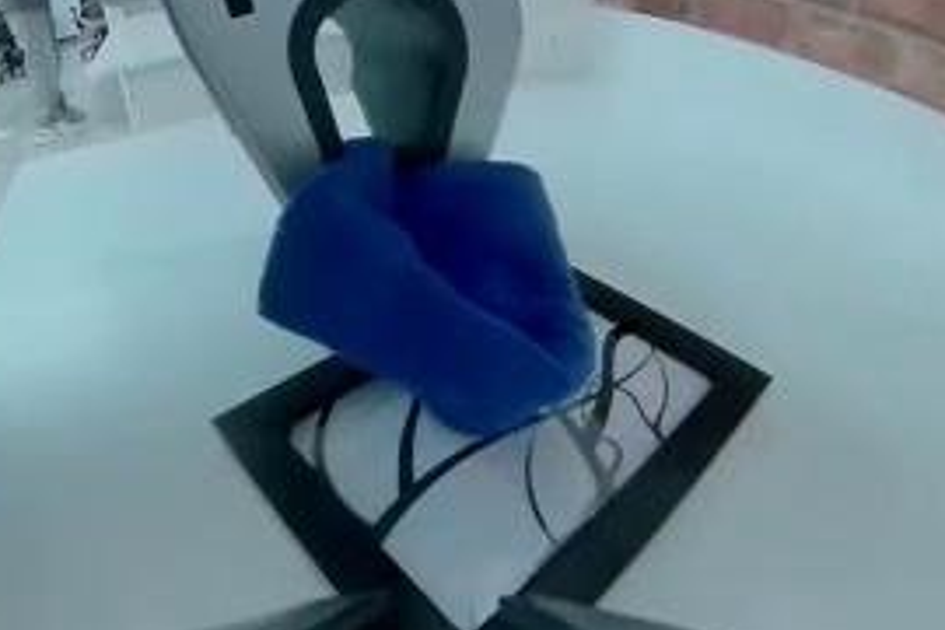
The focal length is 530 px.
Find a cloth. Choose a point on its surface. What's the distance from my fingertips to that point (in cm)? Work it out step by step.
Where the fingertips would meet: pixel (423, 582), depth ~ 10.7 cm
Cloth: pixel (425, 288), depth ~ 11.7 cm
Forward = object depth - fingertip depth = 11.7 - 10.7 = 1.0 cm
Right of the fingertips ~ 0.0 cm
Down from the fingertips ~ -6.3 cm
Total distance = sqrt(forward**2 + right**2 + down**2) = sqrt(1.0**2 + 0.0**2 + (-6.3)**2) = 6.4 cm
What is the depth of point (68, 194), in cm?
30.1
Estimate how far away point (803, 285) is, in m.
0.23
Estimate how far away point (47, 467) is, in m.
0.14
